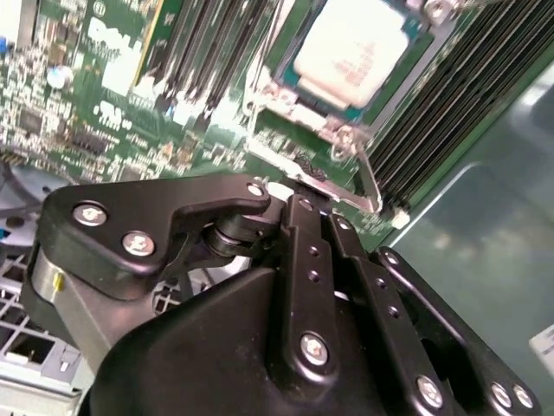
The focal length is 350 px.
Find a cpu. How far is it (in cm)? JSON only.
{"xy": [355, 48], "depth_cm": 15.9}
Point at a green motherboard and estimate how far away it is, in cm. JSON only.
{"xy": [105, 96], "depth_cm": 17.9}
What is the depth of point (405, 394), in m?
0.06
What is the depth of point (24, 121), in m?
0.19
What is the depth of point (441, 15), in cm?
15.4
